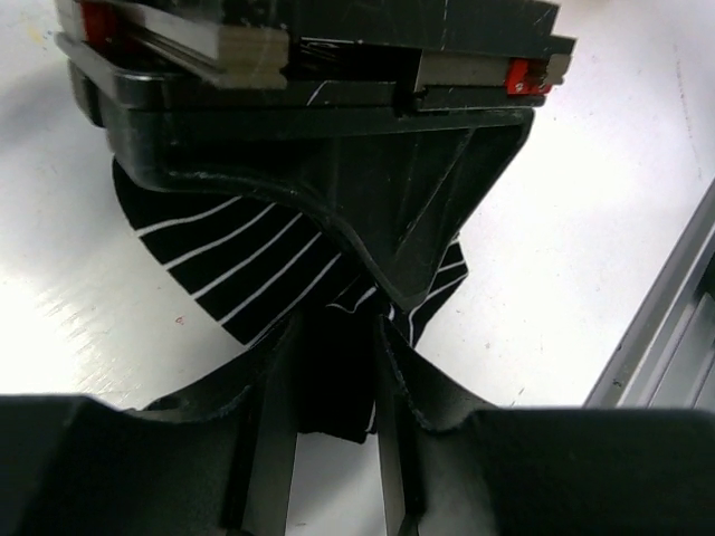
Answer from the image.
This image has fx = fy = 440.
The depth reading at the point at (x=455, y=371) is 18.6cm.
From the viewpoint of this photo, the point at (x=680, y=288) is 26.0cm away.
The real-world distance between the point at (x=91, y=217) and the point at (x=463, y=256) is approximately 14.5cm.
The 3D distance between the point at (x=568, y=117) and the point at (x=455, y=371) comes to 16.2cm.
